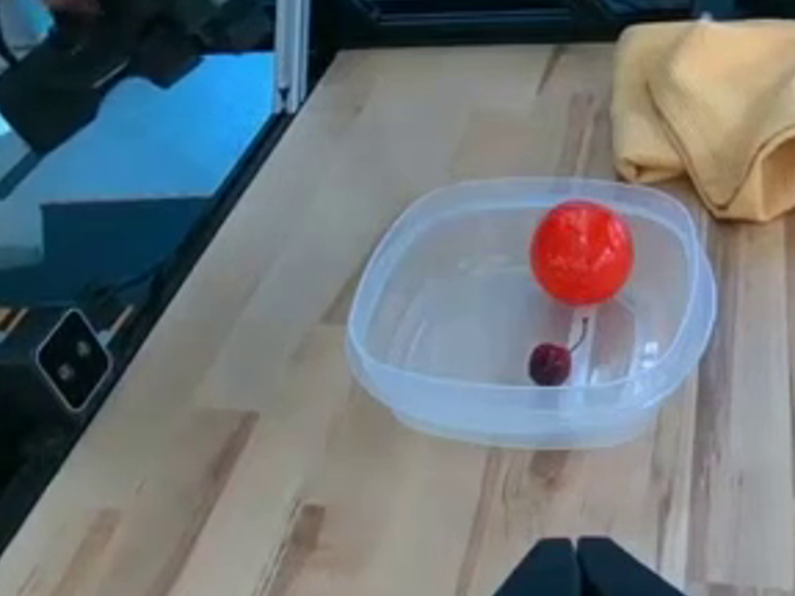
Q: Horizontal centring check: should the orange toy fruit at column 581, row 249 move left or right, with the camera held still? Return JSON.
A: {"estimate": "left"}
Q: Is the orange toy fruit at column 581, row 249 narrow enough for a 8 cm grip? Return JSON.
A: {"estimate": true}
Q: quick one: in the image, would the orange toy fruit at column 581, row 249 go down or up to get to the small cherry? Return JSON.
A: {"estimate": "down"}
